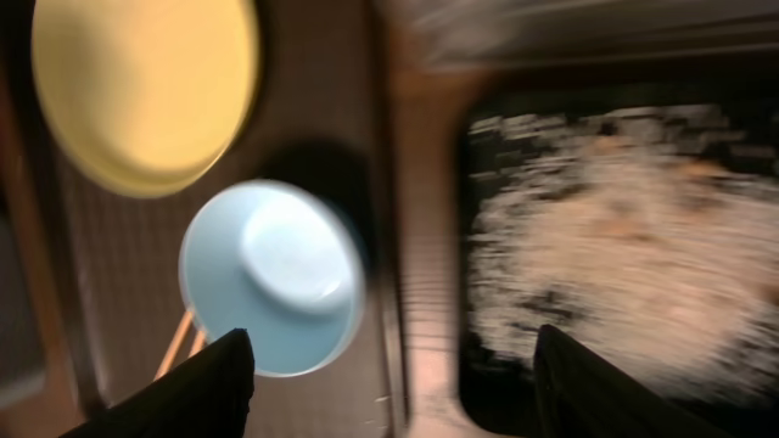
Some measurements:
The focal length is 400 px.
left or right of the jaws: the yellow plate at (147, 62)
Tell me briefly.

Left, judging by the image.

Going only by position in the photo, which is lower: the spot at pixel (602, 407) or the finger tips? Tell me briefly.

In the photo, the spot at pixel (602, 407) appears lower than the finger tips.

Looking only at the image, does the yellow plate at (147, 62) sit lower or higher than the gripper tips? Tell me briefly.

The yellow plate at (147, 62) is higher in the image.

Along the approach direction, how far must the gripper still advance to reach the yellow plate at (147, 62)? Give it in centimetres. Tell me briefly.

23.4 centimetres or so.

